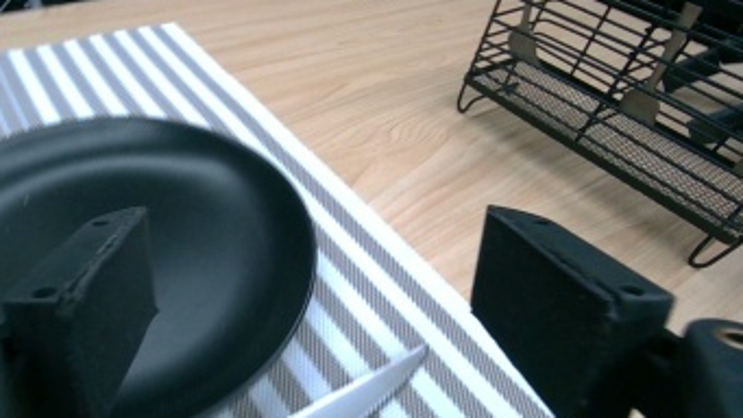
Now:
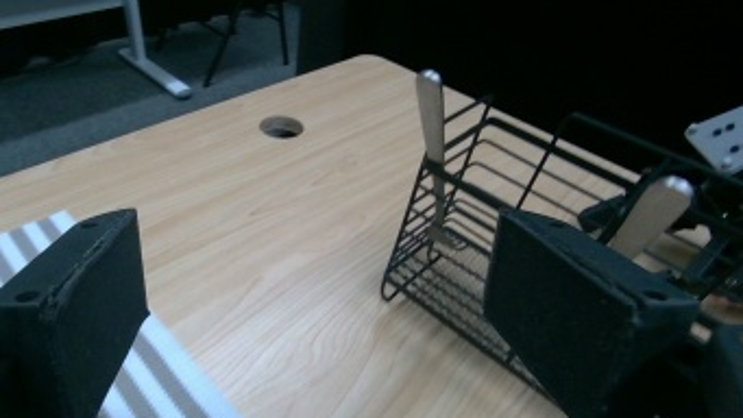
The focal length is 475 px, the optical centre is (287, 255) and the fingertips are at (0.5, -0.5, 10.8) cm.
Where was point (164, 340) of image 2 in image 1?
[260, 113]
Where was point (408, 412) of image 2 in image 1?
[474, 183]
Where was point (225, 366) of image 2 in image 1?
[313, 133]
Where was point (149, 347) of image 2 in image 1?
[245, 113]
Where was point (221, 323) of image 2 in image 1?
[310, 107]
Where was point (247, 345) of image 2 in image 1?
[332, 123]
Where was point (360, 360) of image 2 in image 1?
[433, 146]
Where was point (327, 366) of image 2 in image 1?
[404, 146]
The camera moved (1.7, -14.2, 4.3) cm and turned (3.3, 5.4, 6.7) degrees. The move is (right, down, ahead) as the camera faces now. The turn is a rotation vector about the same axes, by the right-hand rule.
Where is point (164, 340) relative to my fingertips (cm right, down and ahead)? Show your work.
Match in image 1: (260, 113)
Lens distortion: small
Without the rotation = (260, 113) rotated by (-3.3, -5.4, -6.7) degrees = (201, 148)
Parallax in y = 148 - 340 = -192 px
Pixels from centre = 148 - 255 = -107 px
Depth = (focal length · move down - pixels from centre · move ahead) / parallax = (475 · (-14.2) - (-107) · 4.3) / (-192) = (-6745 - (-460.1)) / (-192) = -6284.9 / (-192) = 32.7 cm
Right of the camera = (x - centre x) · depth / focal length = (164 - 287) · 32.7 / 475 = -8.5 cm
Down from the camera = (y - centre y) · depth / focal length = (340 - 255) · 32.7 / 475 = 5.9 cm
Offset = (right, down, depth) - fingertips = (-8.5, 5.9, 32.7) - (0.5, -0.5, 10.8) = (-9.0, 6.4, 21.9) cm
Would the fingertips close on that exact spot? no
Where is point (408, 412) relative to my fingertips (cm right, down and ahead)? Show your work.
Match in image 1: (474, 183)
Lens distortion: small
Without the rotation = (474, 183) rotated by (-3.3, -5.4, -6.7) degrees = (415, 195)
Parallax in y = 195 - 412 = -217 px
Pixels from centre = 195 - 255 = -60 px
Depth = (focal length · move down - pixels from centre · move ahead) / parallax = (475 · (-14.2) - (-60) · 4.3) / (-217) = (-6745 - (-258)) / (-217) = -6487 / (-217) = 29.9 cm
Right of the camera = (x - centre x) · depth / focal length = (408 - 287) · 29.9 / 475 = 7.6 cm
Down from the camera = (y - centre y) · depth / focal length = (412 - 255) · 29.9 / 475 = 9.9 cm
Offset = (right, down, depth) - fingertips = (7.6, 9.9, 29.9) - (0.5, -0.5, 10.8) = (7.1, 10.4, 19.1) cm
Would the fingertips close on that exact spot? no
